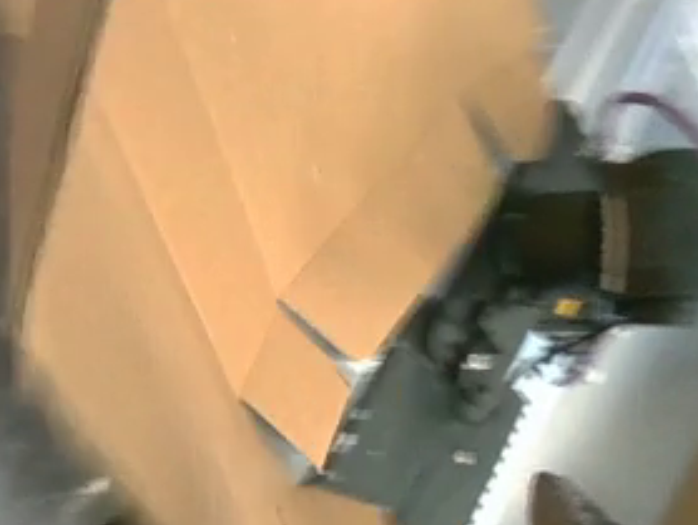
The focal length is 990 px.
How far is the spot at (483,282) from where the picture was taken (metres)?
That's 0.558 metres.
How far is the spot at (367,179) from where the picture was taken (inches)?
Somewhere near 20.2 inches.
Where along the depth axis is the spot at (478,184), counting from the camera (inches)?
I'd estimate 21.7 inches.
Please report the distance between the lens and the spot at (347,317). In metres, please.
Its depth is about 0.477 metres.
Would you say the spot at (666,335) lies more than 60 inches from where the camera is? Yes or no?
no
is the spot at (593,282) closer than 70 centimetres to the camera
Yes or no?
yes
